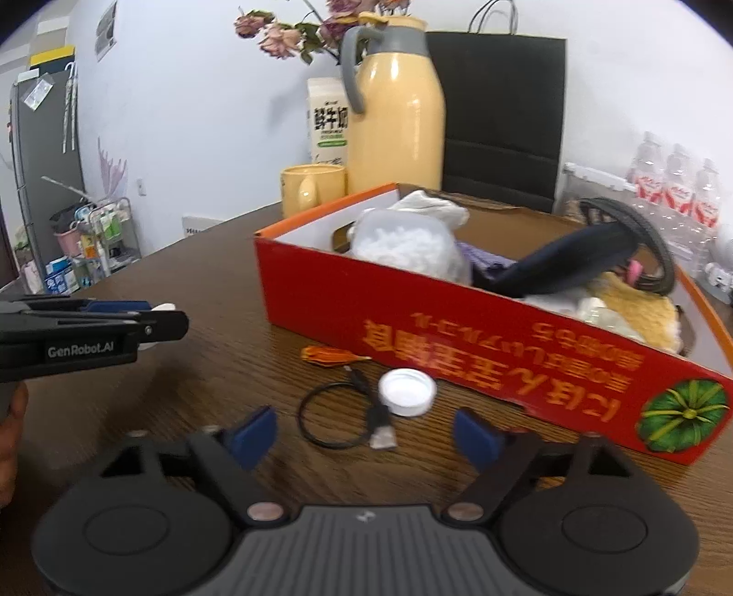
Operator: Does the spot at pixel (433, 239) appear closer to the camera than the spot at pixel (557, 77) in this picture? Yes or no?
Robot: yes
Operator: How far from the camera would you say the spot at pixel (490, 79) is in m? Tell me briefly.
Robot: Roughly 0.390 meters from the viewpoint.
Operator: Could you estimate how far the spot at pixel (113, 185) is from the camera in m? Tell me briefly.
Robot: 1.376 meters, roughly.
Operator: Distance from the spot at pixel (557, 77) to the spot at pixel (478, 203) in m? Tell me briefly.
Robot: 0.268 meters or so.
